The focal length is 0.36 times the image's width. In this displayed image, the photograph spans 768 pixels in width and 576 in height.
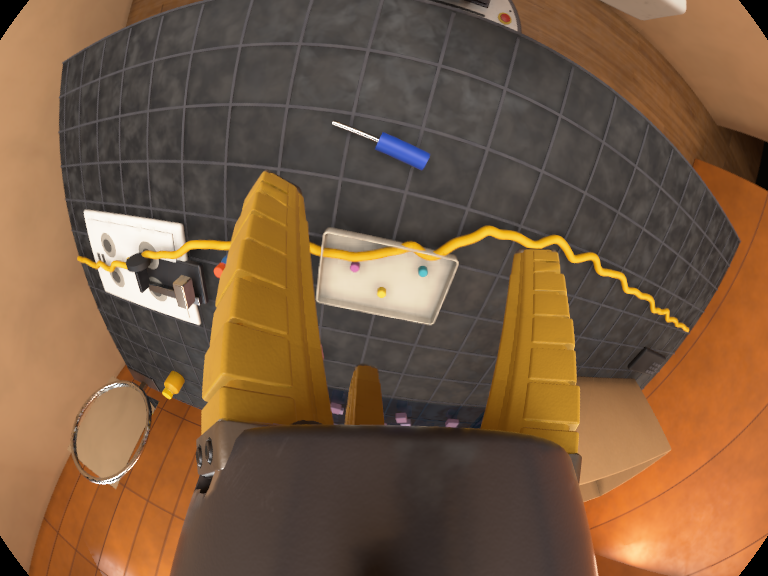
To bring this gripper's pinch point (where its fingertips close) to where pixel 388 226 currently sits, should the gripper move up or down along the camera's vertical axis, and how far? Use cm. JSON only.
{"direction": "up", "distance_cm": 9.6}

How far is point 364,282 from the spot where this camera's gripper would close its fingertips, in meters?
0.347

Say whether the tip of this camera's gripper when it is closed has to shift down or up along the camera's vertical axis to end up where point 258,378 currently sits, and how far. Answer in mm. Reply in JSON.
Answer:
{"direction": "down", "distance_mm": 18}

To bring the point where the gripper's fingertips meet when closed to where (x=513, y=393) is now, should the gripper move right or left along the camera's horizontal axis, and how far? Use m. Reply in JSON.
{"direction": "right", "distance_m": 0.028}

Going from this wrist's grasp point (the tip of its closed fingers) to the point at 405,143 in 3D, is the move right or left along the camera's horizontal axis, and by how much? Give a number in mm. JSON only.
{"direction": "right", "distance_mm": 24}

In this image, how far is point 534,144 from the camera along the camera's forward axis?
339 mm

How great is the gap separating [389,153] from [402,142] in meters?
0.024

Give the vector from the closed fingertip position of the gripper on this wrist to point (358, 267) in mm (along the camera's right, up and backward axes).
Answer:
(-47, 32, -313)

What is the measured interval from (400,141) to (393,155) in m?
0.022

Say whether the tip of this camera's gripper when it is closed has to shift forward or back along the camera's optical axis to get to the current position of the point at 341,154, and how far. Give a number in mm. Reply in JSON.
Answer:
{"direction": "forward", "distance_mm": 233}

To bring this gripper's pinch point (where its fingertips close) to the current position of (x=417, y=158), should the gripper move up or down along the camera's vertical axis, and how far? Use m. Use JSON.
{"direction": "up", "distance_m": 0.174}

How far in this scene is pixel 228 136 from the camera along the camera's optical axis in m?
0.343

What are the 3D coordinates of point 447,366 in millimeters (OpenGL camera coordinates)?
(147, -181, -608)

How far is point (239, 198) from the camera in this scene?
1.333ft

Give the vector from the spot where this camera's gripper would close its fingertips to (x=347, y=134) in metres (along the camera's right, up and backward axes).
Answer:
(-0.057, 0.217, -0.213)

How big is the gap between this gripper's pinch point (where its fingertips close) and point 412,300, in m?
0.366

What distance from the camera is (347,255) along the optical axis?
0.435 m

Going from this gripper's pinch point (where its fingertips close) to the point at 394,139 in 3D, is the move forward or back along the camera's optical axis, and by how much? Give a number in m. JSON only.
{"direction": "forward", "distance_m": 0.200}

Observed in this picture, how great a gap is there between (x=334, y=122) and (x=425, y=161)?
0.137 meters

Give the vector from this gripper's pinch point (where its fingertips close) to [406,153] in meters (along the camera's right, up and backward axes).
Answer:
(0.025, 0.180, -0.205)
